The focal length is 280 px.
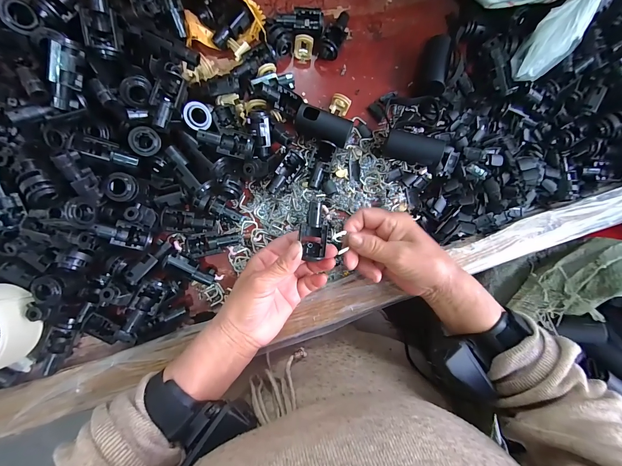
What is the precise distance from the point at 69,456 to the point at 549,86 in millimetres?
581

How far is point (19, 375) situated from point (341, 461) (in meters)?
0.337

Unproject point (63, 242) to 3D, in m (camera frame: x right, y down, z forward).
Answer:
(-0.223, 0.008, 0.253)

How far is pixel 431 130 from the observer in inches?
12.95

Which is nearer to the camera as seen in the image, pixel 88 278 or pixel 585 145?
pixel 88 278

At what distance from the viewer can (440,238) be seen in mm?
330

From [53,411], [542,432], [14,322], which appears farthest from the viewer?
[53,411]

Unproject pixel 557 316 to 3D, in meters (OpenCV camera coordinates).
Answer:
(0.288, 0.097, 0.327)

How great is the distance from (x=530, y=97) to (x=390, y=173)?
0.570 feet

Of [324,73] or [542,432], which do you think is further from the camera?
[324,73]

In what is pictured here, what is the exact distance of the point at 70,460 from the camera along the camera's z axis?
202 millimetres

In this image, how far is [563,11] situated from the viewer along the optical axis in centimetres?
28.2

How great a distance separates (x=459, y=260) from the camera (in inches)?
12.98

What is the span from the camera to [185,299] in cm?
31.3

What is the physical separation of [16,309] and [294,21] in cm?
40.1

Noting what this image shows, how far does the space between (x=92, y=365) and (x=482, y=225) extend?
0.453 meters

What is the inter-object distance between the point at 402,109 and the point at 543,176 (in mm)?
186

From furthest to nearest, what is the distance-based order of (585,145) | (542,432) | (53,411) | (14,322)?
(585,145) → (53,411) → (14,322) → (542,432)

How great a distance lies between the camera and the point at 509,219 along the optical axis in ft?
1.108

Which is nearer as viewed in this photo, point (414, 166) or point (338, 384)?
point (338, 384)

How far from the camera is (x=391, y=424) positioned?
186 mm

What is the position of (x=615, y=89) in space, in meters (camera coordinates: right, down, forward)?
(0.356, -0.168, 0.327)

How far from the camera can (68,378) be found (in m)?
0.282
